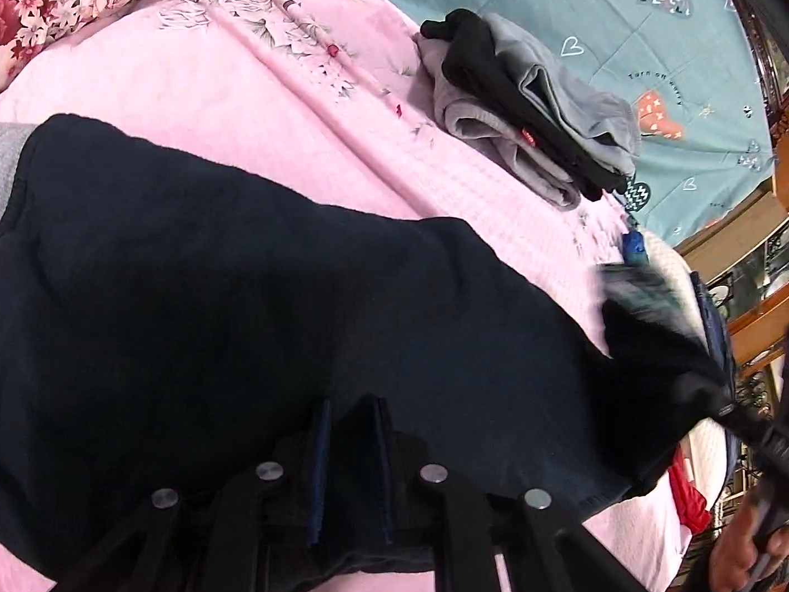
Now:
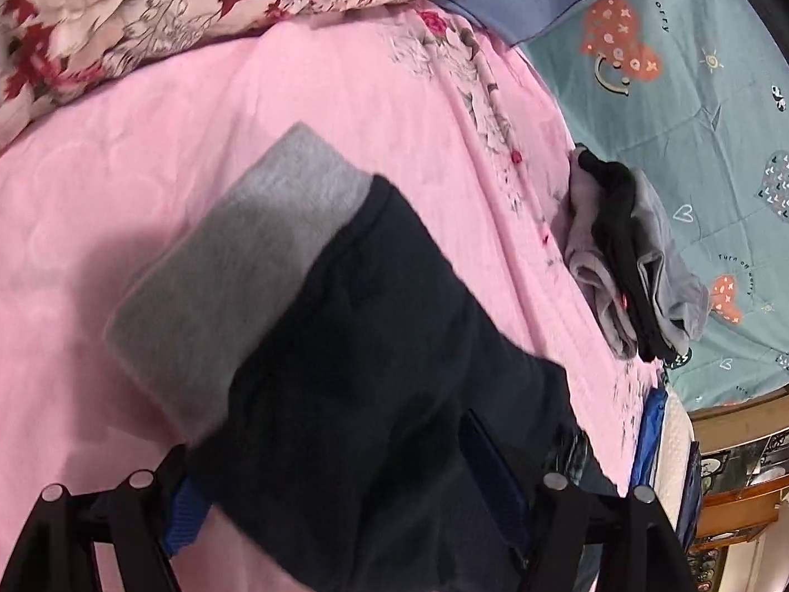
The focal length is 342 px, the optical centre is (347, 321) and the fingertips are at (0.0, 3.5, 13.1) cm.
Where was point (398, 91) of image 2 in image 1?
[167, 50]
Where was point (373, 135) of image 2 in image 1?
[137, 96]
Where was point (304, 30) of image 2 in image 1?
[63, 50]
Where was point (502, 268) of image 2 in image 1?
[338, 151]
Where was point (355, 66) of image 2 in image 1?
[116, 52]
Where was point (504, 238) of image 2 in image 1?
[329, 123]
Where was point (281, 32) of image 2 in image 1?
[37, 63]
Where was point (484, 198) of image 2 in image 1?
[294, 96]
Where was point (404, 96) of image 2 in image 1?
[175, 51]
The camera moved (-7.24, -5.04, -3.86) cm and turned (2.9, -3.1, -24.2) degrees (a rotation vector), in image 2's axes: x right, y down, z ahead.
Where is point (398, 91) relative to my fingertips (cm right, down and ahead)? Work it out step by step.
Same point in image 1: (167, 50)
Lens distortion: too large to triangulate
Depth by eye: about 22.1 cm
Right of the camera: about 3.9 cm
Down from the camera: about -17.8 cm
From the fingertips = (right, down, depth) - fingertips = (3.9, -17.8, 22.1) - (0.0, 3.5, 13.1) = (3.9, -21.3, 9.0) cm
Would the fingertips close on that exact spot? no
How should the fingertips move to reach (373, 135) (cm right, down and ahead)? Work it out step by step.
Same point in image 1: (137, 96)
Lens distortion: too large to triangulate
Depth by eye: about 19.6 cm
Right of the camera: about 1.7 cm
Down from the camera: about -11.9 cm
From the fingertips = (right, down, depth) - fingertips = (1.7, -11.9, 19.6) - (0.0, 3.5, 13.1) = (1.7, -15.4, 6.5) cm
Would the fingertips close on that exact spot? no
